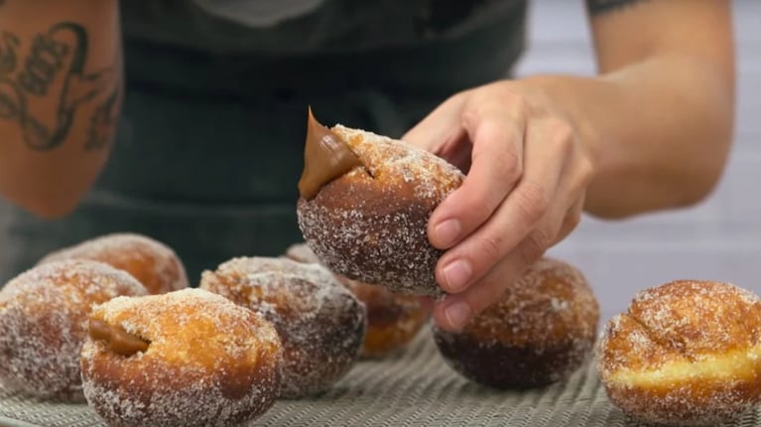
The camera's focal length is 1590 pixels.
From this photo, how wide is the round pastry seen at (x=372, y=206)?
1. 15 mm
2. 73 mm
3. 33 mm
2
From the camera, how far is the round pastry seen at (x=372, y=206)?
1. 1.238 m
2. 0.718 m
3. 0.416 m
2
